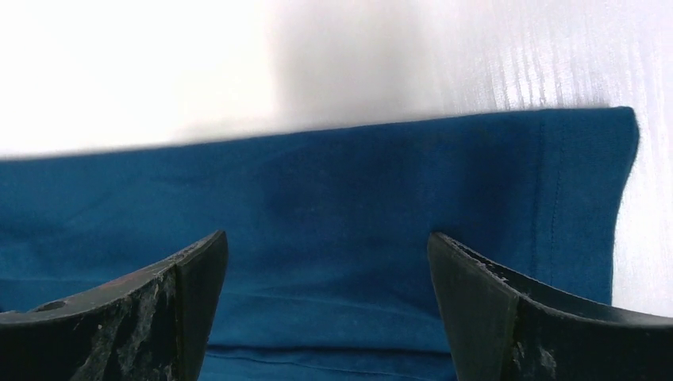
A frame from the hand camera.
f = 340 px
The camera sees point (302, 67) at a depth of 14.9 centimeters.
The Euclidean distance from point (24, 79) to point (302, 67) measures 17.3 centimeters.
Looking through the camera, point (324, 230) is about 16.4 centimeters away.
